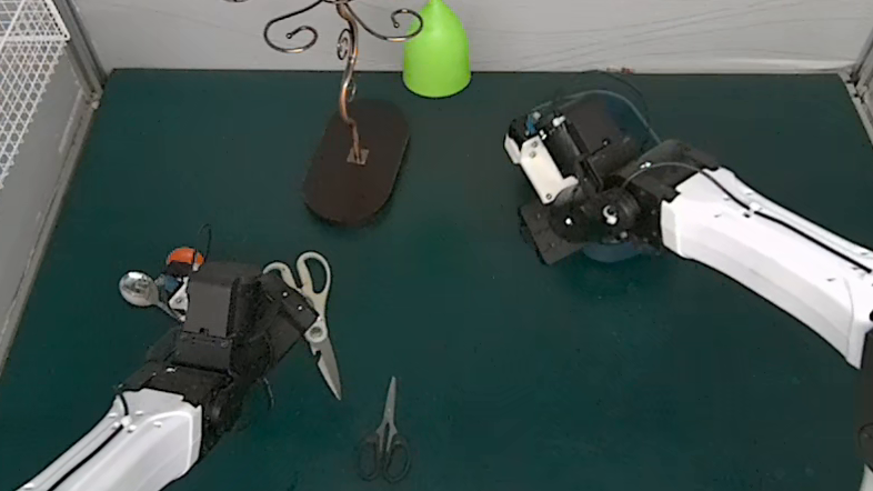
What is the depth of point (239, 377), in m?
0.69
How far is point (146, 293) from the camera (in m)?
0.98
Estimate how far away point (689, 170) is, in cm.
63.9
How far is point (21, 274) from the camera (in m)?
1.07
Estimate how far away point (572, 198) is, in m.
0.76
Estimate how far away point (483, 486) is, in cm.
86.2
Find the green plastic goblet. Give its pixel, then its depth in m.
(434, 46), 0.945 m
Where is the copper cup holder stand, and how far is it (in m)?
(355, 173), 1.108 m
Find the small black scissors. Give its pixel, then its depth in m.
(382, 452), 0.872 m
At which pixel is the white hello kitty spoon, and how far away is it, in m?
(141, 291), 0.982 m
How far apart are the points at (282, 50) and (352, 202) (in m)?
0.34
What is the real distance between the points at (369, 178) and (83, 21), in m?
0.48
